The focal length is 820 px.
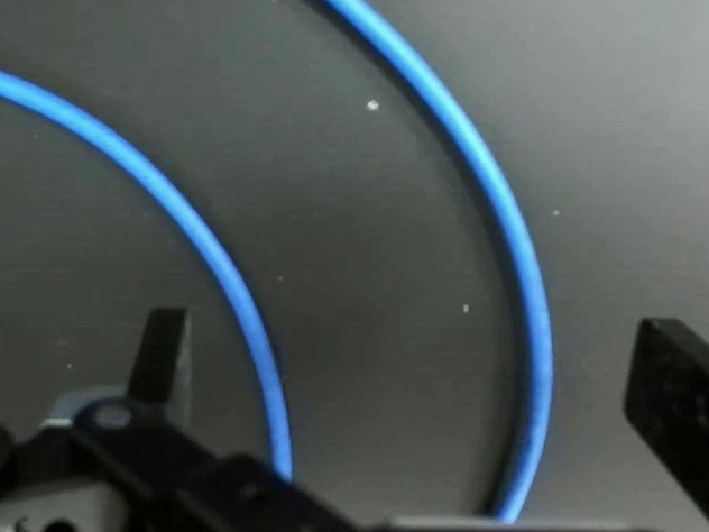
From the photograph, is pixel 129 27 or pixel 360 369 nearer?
pixel 129 27

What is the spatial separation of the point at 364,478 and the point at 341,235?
74 mm

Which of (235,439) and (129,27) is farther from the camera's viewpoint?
(235,439)

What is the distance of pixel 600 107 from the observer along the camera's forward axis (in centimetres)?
21.3

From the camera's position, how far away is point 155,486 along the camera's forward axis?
9.5cm

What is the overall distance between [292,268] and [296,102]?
0.045 m

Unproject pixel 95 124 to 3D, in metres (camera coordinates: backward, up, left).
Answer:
(-0.211, 0.038, 0.068)

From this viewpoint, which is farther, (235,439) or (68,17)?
(235,439)

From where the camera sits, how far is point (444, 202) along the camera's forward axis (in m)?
0.220

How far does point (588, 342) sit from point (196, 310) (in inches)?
4.21

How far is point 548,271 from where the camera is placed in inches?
8.87

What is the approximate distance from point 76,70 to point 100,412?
12.6 cm

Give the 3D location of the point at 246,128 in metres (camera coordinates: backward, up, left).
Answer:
(-0.213, 0.036, 0.029)

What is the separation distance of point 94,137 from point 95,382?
72 millimetres

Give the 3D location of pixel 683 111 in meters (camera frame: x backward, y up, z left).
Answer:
(-0.214, 0.038, -0.081)

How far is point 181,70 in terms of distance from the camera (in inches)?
8.22

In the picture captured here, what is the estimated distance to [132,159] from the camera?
8.38 inches

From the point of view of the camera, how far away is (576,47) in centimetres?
20.9

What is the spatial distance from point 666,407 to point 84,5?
6.39 inches

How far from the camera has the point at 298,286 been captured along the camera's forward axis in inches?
8.88

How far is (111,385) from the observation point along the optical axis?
0.234 meters
